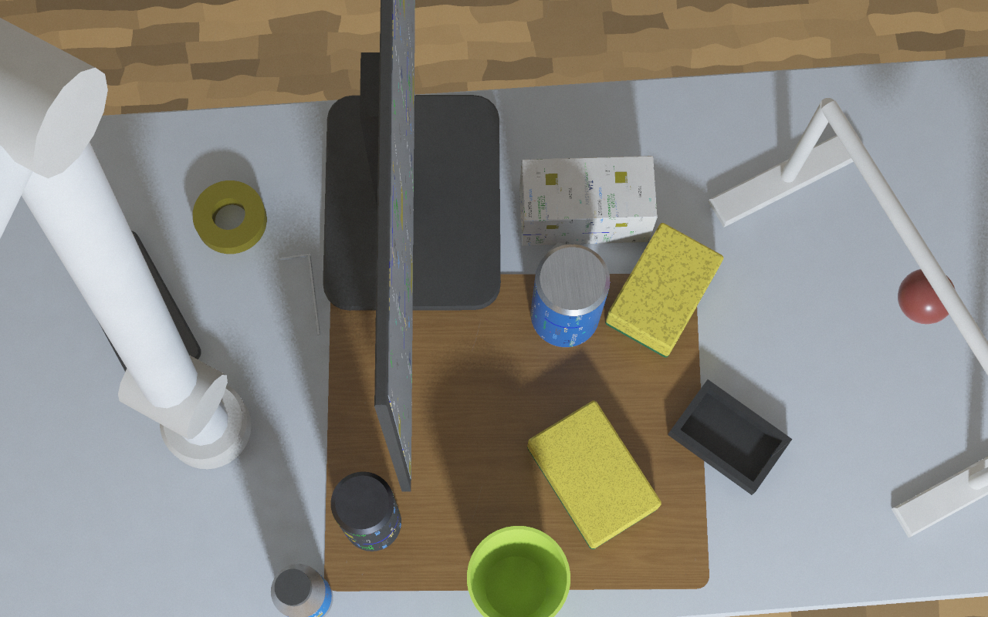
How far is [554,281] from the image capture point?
4.273 ft

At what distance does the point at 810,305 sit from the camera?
142.8cm

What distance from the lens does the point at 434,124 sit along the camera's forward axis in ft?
4.794

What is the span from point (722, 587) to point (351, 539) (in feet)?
1.122

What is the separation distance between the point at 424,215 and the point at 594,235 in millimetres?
165

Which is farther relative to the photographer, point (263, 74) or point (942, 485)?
point (263, 74)

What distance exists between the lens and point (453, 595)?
1.351 meters

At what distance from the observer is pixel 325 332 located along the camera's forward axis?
1415mm

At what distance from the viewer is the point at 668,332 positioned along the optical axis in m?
1.378

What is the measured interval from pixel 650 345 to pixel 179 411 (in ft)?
1.488

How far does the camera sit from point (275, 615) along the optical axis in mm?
1344

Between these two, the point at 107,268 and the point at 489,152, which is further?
the point at 489,152

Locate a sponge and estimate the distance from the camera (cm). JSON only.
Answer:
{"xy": [593, 474], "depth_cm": 134.8}

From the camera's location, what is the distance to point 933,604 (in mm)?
2211

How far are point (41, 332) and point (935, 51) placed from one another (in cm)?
162.2

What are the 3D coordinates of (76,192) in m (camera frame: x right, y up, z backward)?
(-0.228, 0.063, -0.810)

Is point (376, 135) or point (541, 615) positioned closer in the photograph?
point (376, 135)

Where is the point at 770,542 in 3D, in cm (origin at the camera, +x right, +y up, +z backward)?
(25.5, -21.6, -136.7)
